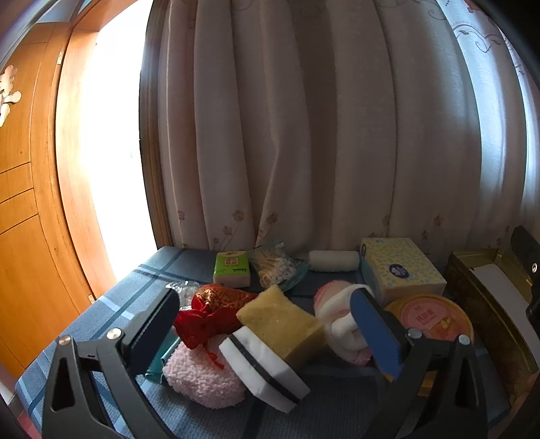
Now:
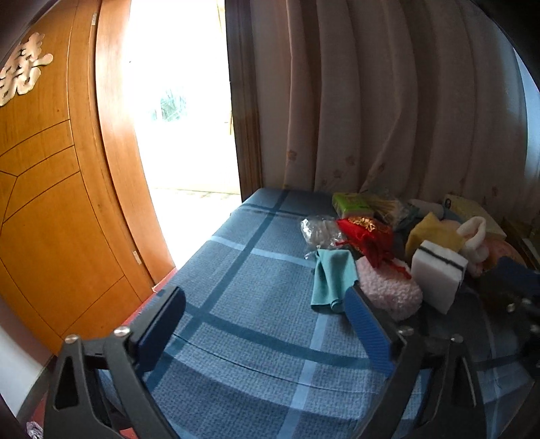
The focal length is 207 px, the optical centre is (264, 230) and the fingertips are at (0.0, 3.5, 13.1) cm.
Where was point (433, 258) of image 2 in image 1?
[238, 354]
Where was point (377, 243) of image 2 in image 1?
[206, 320]
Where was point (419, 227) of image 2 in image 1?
[248, 307]
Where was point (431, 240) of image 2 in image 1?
[252, 328]
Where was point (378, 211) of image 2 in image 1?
[259, 272]
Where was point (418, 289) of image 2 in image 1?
[231, 383]
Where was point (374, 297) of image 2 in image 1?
[172, 380]
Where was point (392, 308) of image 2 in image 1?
[194, 395]
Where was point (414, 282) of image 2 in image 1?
[230, 372]
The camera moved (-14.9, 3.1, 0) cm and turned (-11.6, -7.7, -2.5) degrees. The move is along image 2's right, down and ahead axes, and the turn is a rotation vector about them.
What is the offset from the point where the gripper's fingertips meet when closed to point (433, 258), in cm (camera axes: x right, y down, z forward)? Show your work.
Match in image 1: (238, 354)
Lens distortion: too large to triangulate
Depth by eye ≈ 13.3 cm
Right of the camera ≈ 14.5 cm
Down from the camera ≈ 2.4 cm
Offset = (right, down, depth) − fingertips = (14.5, 2.4, 13.3) − (0.0, 3.5, 13.1) = (14.5, -1.1, 0.2) cm
Would closing now pinch that exact spot? no
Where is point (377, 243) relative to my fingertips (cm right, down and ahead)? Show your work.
Match in image 1: (206, 320)
Lens distortion: too large to triangulate
Depth by eye ≈ 19.6 cm
Right of the camera ≈ 12.0 cm
Down from the camera ≈ 1.3 cm
Offset = (right, down, depth) − fingertips = (12.0, 1.3, 19.6) − (0.0, 3.5, 13.1) = (12.0, -2.2, 6.5) cm
Would closing now pinch that exact spot? no
